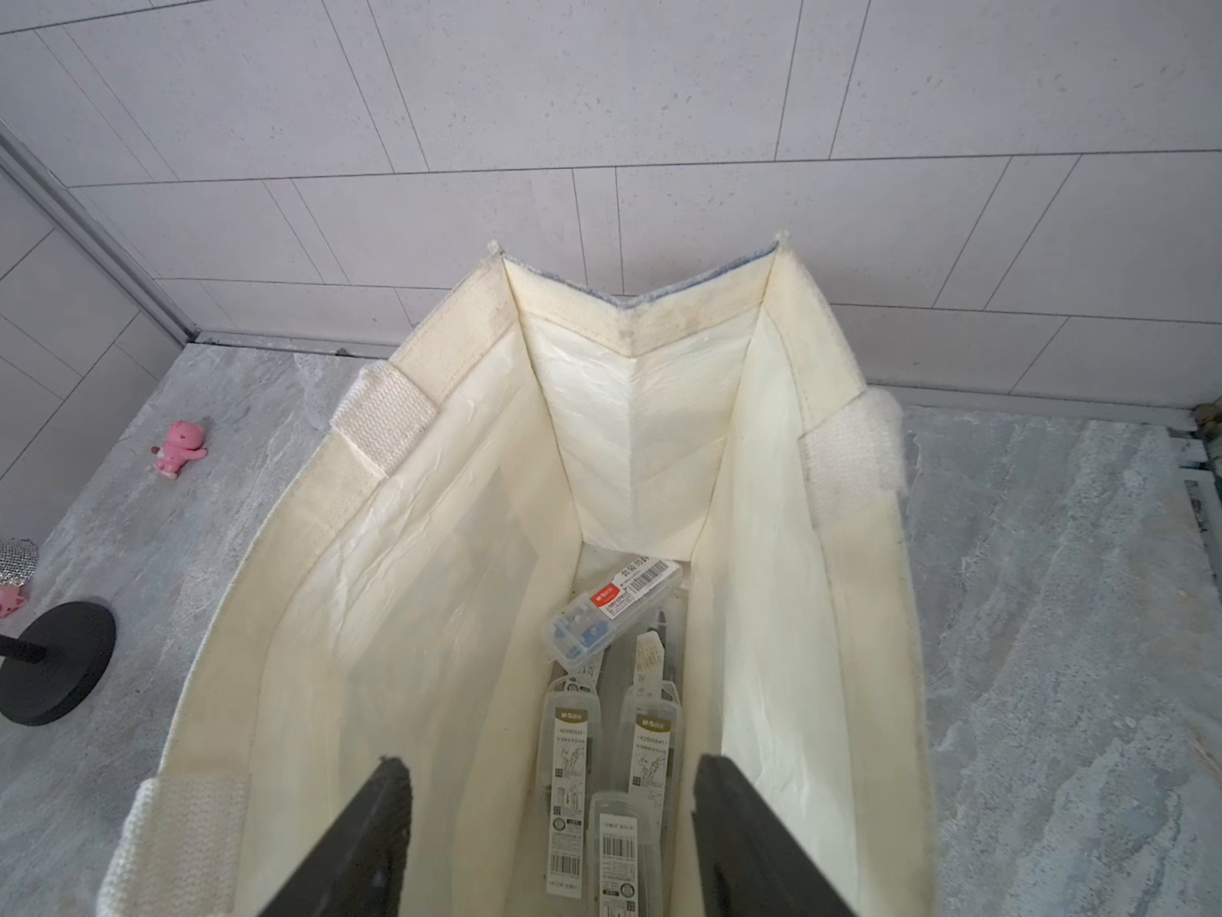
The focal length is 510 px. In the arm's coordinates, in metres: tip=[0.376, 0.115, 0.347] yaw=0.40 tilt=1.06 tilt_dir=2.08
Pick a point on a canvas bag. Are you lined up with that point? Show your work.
Canvas bag: pixel (680, 425)
Going straight down, the gripper lands at: (638, 832)
Error right in the image ~ 0.046 m
Error up in the image ~ 0.178 m
Image right, in the arm's axes = (cos(yaw), sin(yaw)) = (cos(0.40), sin(0.40)) = (0.921, 0.389)
Image up, in the arm's axes = (-sin(yaw), cos(yaw)) = (-0.389, 0.921)
Move = error right * image right + error up * image up = 0.046 * (0.921, 0.389) + 0.178 * (-0.389, 0.921) = (-0.027, 0.182) m
New position = tip + move = (0.376, 0.115) + (-0.027, 0.182) = (0.349, 0.297) m
Length of the move = sqrt((-0.027)**2 + 0.182**2) = 0.184 m
Lined up (within 0.02 m)? 0.184 >= 0.02, so no
